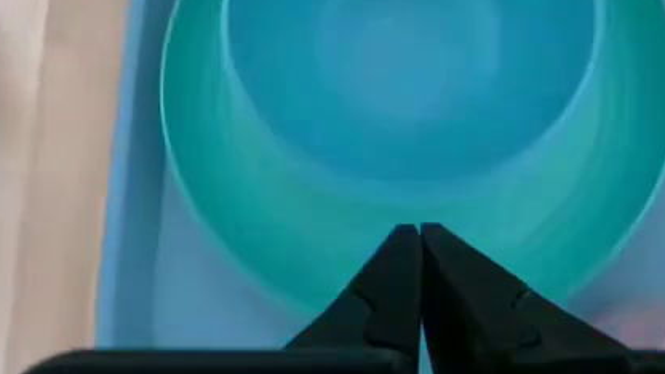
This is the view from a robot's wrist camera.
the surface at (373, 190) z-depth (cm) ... 19.7
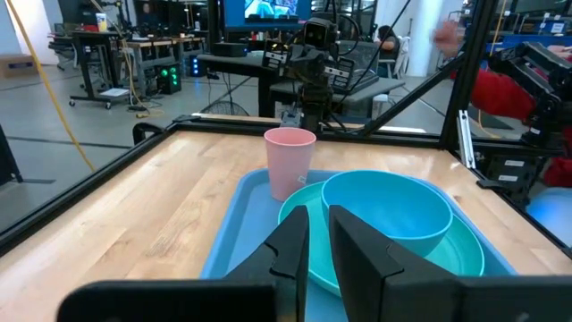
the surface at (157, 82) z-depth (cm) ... 462.4
